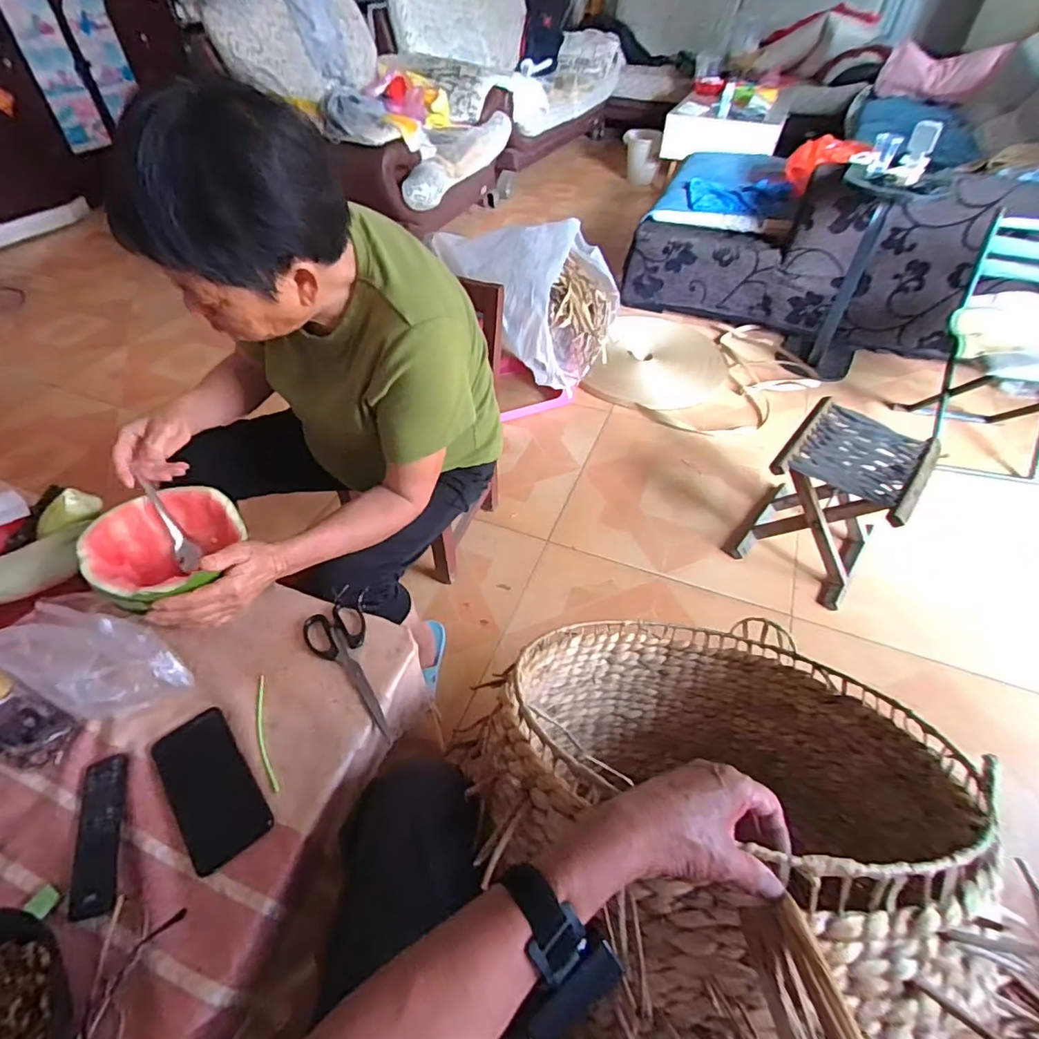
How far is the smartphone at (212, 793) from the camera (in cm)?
58.0
